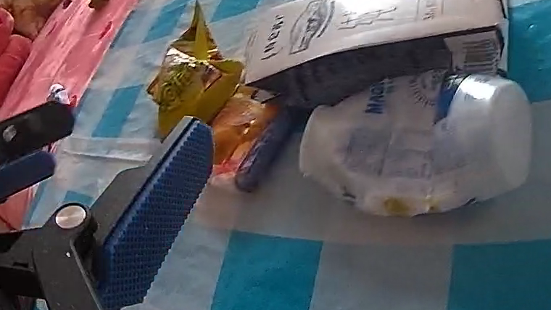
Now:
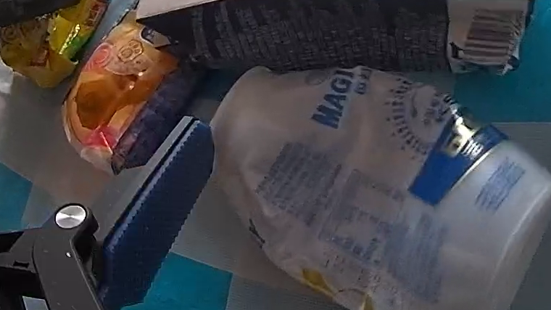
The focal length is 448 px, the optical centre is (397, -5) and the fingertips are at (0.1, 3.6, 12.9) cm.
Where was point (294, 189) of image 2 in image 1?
[366, 156]
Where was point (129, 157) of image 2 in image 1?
[248, 176]
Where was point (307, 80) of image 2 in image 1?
[359, 97]
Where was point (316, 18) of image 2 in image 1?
[367, 64]
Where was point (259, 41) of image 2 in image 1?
[333, 84]
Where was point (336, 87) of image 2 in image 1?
[375, 92]
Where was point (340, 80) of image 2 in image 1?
[376, 88]
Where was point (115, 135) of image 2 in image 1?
[236, 163]
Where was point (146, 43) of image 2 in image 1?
[254, 102]
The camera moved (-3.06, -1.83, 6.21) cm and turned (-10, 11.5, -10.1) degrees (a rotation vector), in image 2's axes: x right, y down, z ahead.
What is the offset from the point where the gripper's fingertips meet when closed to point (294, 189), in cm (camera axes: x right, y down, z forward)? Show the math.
In image 1: (366, 156)
Lens distortion: large, but it mostly cancels out here
Corrected for the turn = (366, 156) rotated by (10, -11.5, 10.1) degrees = (256, 61)
Parallax in y = 61 − 189 = -128 px
Pixels from centre = 61 − (-5) = 66 px
Depth = (focal length × move down − pixels from centre × move ahead) ÷ parallax = (448 × (-1.83) − 66 × 6.21) ÷ (-128) = (-819.84 − 409.86) ÷ (-128) = -1229.7 ÷ (-128) = 9.6 cm
Right of the camera ≈ -2.4 cm
Down from the camera ≈ 4.6 cm
Offset = (right, down, depth) − fingertips = (-2.4, 4.6, 9.6) − (0.1, 3.6, 12.9) = (-2.5, 1.0, -3.3) cm
Would the fingertips close on that exact spot? maybe
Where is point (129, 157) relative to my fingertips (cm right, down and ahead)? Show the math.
In image 1: (248, 176)
Lens distortion: too large to triangulate
Depth by eye ≈ 12.4 cm
Right of the camera ≈ -9.1 cm
Down from the camera ≈ 5.5 cm
Offset = (right, down, depth) − fingertips = (-9.1, 5.5, 12.4) − (0.1, 3.6, 12.9) = (-9.2, 1.9, -0.5) cm
Would the fingertips close on that exact spot? no
